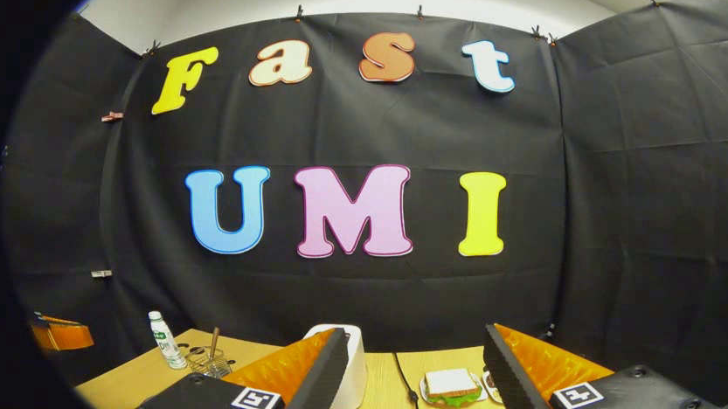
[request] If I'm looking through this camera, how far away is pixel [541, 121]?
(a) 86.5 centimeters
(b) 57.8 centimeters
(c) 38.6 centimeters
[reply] a
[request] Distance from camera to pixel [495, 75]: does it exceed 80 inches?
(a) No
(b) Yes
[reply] a
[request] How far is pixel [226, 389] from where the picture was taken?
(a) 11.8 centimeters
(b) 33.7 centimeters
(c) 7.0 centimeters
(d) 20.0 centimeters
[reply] c
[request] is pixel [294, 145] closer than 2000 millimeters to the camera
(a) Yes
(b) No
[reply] a
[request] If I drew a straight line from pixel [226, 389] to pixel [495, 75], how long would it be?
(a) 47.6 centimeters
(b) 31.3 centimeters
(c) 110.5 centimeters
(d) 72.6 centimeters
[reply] c
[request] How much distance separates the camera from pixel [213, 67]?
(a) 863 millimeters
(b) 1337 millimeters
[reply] a
